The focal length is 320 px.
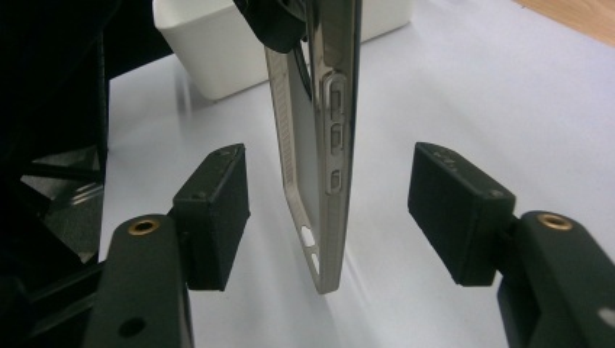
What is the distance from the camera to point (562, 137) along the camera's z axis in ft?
0.803

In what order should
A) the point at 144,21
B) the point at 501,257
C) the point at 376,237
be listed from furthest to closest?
the point at 144,21
the point at 376,237
the point at 501,257

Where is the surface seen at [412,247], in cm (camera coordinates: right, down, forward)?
(7.3, 5.1, 21.7)

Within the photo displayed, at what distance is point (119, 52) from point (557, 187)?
4.334 ft

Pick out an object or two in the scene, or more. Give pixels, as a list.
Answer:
- case [319,109]

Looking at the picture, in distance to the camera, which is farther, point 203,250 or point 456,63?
point 456,63

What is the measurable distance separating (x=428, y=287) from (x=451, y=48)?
0.263m

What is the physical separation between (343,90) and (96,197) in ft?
4.605

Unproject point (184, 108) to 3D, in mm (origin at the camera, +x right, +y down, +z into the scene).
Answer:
(-144, -78, 372)

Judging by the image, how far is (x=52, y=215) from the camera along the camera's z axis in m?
1.208

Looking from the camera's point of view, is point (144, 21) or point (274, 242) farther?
point (144, 21)

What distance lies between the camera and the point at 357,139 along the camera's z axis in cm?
28.7

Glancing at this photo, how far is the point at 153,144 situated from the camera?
344 millimetres

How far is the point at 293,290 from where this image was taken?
0.215 metres

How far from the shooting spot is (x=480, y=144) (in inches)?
10.09

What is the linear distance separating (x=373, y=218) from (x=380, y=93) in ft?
0.469

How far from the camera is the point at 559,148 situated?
0.784 ft

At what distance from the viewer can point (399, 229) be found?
227 mm
